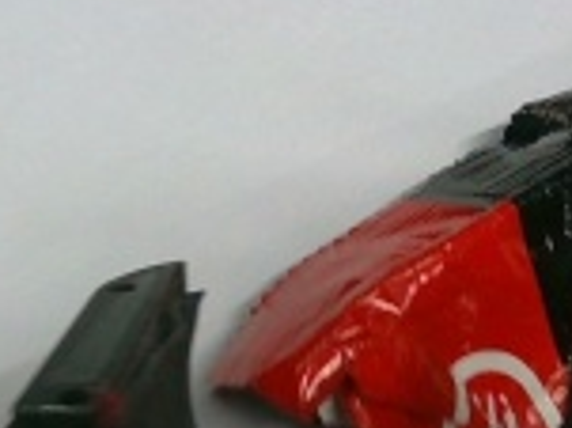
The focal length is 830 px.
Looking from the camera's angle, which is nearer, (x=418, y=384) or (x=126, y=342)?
(x=126, y=342)

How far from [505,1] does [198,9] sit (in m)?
0.076

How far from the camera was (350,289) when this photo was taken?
0.417ft

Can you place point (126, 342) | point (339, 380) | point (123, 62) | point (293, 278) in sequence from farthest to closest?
1. point (123, 62)
2. point (293, 278)
3. point (339, 380)
4. point (126, 342)

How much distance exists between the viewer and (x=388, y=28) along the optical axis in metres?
0.198

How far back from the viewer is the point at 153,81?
18.1 centimetres

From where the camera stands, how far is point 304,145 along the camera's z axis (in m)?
0.175

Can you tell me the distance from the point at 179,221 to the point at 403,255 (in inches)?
2.02

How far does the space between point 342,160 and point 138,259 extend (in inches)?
1.89

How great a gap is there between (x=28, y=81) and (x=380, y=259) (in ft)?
0.293

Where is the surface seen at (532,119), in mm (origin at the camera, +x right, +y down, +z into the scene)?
(49, -18, 164)

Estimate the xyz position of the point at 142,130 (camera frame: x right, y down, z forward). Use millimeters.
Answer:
(-29, -17, 173)

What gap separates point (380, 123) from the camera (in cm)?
18.1

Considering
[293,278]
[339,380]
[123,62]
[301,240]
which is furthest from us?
[123,62]

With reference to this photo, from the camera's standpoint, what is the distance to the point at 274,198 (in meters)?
0.167

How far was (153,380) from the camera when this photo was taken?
0.269 feet

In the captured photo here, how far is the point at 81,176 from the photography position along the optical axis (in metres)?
0.165

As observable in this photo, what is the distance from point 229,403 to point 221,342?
11mm

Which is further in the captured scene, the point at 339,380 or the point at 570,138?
the point at 570,138

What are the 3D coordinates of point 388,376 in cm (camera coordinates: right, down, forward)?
(1.5, 2.4, 12.0)

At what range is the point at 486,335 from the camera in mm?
127

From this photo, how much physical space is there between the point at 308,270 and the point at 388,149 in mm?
49

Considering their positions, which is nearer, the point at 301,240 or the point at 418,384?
the point at 418,384
